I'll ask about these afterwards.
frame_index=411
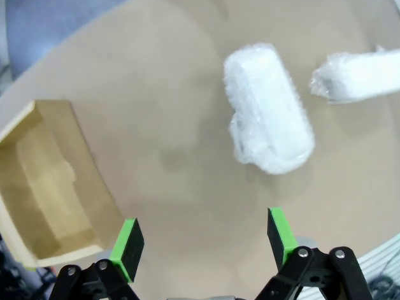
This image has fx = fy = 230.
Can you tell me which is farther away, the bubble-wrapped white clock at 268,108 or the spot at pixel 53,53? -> spot at pixel 53,53
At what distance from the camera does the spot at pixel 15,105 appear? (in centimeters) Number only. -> 36.7
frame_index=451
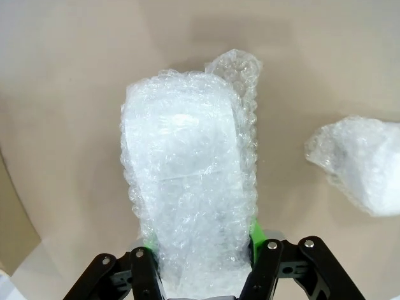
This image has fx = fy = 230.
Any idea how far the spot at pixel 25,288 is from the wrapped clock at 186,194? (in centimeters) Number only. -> 55.2
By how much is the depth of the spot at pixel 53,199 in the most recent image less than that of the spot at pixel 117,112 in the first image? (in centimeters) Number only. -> 10.9
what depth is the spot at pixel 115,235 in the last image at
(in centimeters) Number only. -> 24.4
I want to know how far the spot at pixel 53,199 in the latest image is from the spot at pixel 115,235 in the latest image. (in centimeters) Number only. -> 8.9
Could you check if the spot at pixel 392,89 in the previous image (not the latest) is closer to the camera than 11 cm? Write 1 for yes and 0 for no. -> 0
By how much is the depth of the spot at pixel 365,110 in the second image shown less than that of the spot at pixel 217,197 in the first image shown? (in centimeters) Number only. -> 18.0
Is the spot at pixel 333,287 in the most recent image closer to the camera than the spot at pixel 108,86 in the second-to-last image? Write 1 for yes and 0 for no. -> 1
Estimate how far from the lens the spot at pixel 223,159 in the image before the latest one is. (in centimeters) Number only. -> 34.3
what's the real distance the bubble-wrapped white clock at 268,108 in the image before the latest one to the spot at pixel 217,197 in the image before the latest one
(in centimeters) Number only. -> 16.7
